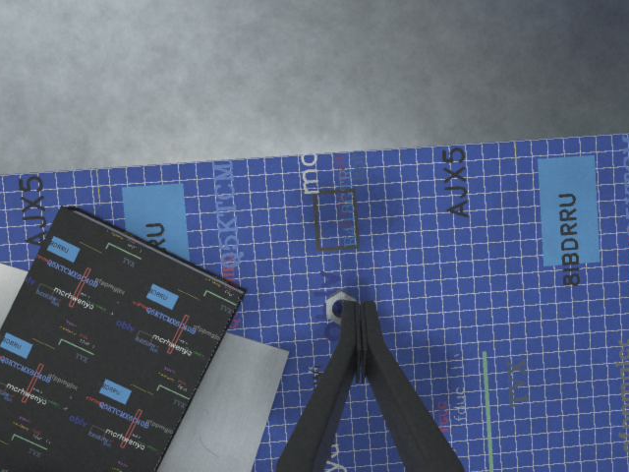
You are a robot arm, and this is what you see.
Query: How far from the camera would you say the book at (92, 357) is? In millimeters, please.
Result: In camera coordinates, the book at (92, 357) has a depth of 229 mm.
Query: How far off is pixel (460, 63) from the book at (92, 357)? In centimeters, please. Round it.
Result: The segment joining the book at (92, 357) and pixel (460, 63) has a length of 106 cm.
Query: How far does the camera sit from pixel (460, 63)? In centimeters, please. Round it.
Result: The distance between the lens and pixel (460, 63) is 96 cm.
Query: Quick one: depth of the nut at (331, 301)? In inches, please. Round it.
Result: Measured from the camera, the nut at (331, 301) is 9 in away.
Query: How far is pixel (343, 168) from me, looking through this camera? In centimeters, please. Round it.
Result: Relative to the camera, pixel (343, 168) sits at a depth of 23 cm.
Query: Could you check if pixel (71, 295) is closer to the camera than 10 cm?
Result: No.
